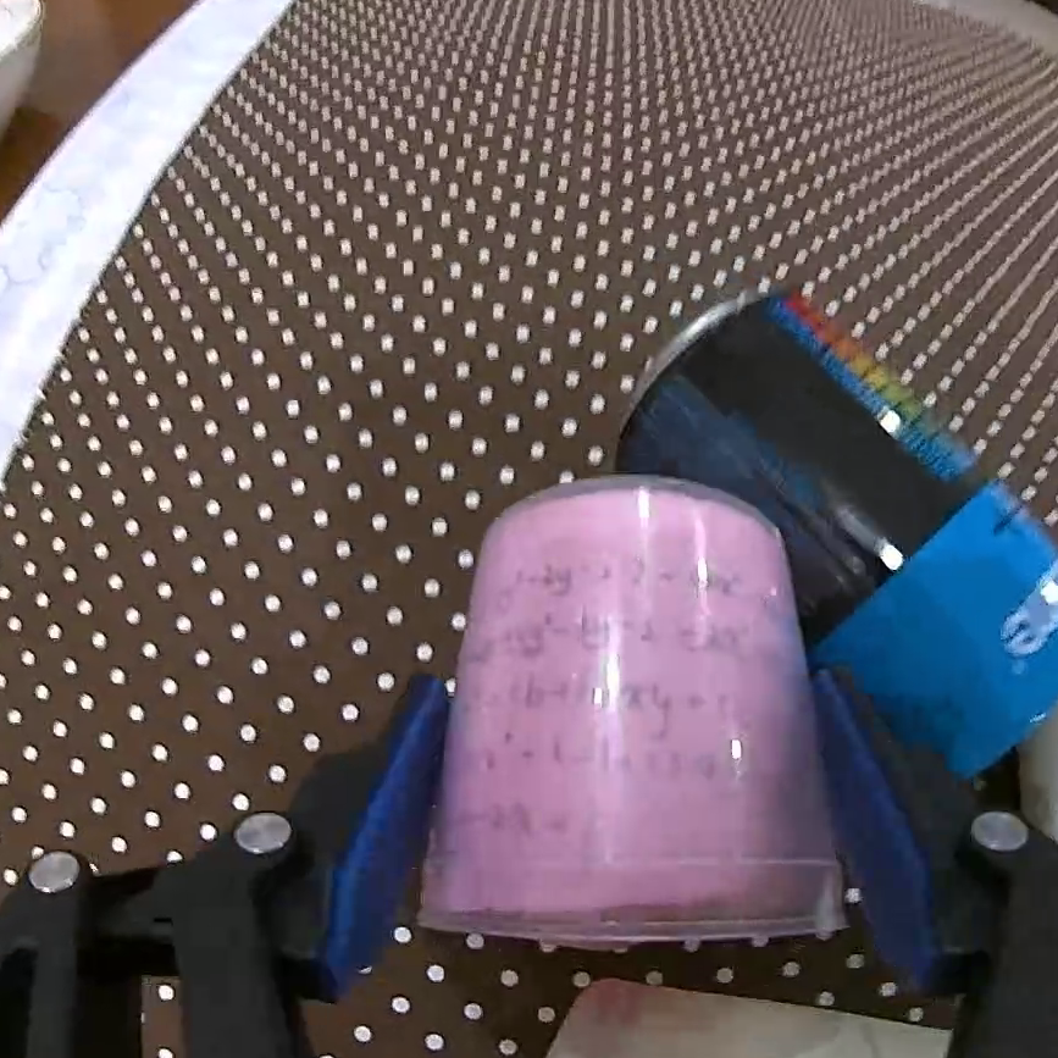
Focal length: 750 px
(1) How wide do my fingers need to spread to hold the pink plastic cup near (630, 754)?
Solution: about 5.2 cm
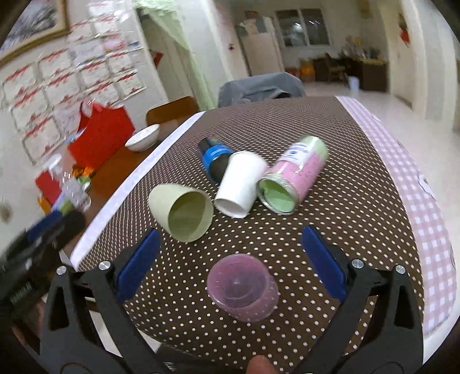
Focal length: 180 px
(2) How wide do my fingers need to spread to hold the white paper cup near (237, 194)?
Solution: about 5.4 cm
